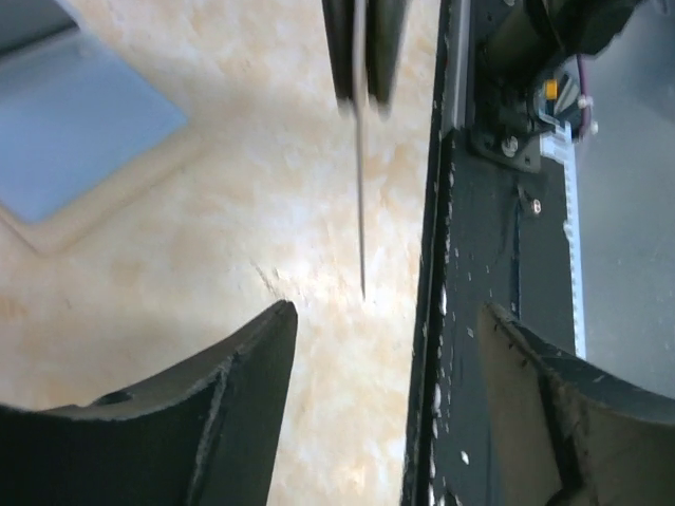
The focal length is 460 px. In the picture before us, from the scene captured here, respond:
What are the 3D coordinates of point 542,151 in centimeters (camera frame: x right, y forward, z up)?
(17.7, 37.7, 8.8)

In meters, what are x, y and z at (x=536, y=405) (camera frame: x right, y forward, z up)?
(0.040, 0.088, -0.031)

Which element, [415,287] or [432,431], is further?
[415,287]

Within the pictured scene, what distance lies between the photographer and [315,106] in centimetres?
31.6

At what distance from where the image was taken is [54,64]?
25.4 cm

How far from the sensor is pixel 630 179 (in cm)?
41.5

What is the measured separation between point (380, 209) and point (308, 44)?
13.2cm

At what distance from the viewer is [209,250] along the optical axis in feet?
0.85

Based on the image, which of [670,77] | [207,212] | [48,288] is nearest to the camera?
[48,288]

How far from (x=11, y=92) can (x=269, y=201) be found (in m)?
0.14

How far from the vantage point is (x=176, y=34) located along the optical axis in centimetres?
29.5

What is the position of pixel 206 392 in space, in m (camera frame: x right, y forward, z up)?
(-0.022, 0.081, -0.024)

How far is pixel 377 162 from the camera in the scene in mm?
320

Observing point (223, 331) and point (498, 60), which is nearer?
point (223, 331)

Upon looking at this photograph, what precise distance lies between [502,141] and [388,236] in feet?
0.45

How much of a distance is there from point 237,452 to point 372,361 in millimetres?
183

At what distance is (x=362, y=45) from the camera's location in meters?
0.09

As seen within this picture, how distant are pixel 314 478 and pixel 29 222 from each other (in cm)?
18.6

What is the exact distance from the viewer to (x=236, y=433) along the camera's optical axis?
0.10 meters

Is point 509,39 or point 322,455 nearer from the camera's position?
point 322,455

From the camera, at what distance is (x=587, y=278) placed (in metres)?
0.35

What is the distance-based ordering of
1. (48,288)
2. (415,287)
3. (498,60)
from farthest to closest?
(498,60), (415,287), (48,288)

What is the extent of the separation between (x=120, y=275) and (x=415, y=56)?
0.27 m
